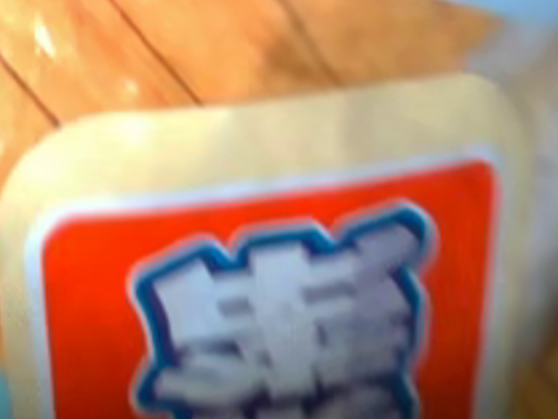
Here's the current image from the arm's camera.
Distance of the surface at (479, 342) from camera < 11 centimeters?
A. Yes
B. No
A.

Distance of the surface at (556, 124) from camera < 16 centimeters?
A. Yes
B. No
A.

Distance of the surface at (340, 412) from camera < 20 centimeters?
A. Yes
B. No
A.

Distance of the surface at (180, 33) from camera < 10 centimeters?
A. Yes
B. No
A.

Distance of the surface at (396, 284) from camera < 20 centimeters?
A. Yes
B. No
A.

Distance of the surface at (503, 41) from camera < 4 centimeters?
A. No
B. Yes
A.

